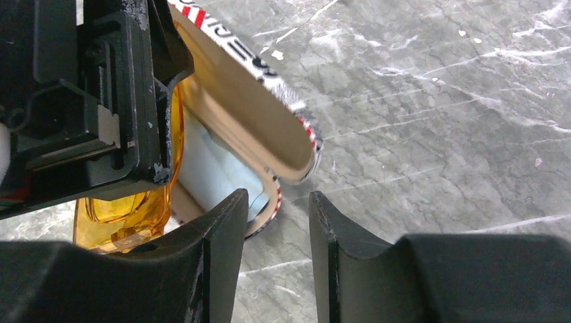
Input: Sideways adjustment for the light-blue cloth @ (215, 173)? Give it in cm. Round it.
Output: left by 5cm
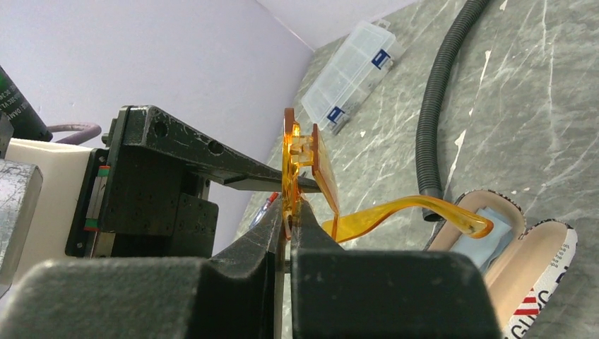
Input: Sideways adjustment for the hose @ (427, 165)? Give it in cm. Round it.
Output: right by 15cm
